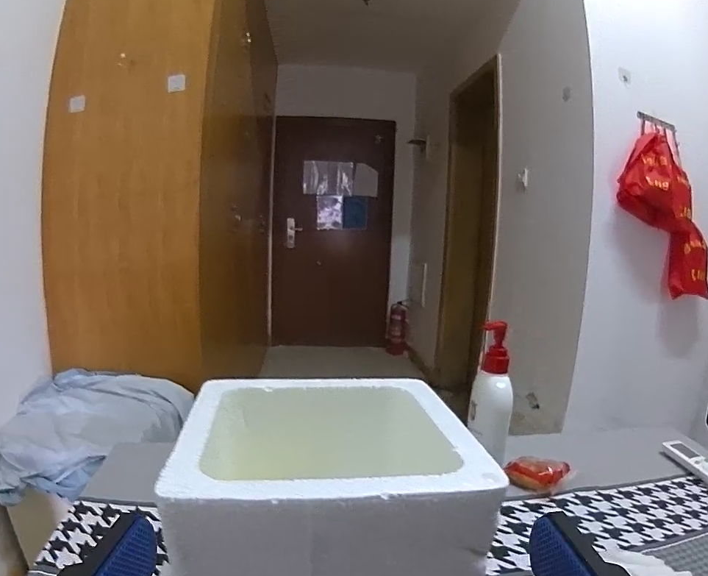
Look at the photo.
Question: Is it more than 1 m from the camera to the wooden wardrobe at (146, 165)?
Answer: Yes.

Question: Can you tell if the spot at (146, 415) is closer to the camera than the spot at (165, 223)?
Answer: Yes.

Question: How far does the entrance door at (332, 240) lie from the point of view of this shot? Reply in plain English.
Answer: The entrance door at (332, 240) appears at a camera distance of 3.94 m.

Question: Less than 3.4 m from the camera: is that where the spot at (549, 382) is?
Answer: Yes.

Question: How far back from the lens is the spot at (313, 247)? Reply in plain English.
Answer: Seen from the camera, the spot at (313, 247) lies at a depth of 3.93 m.

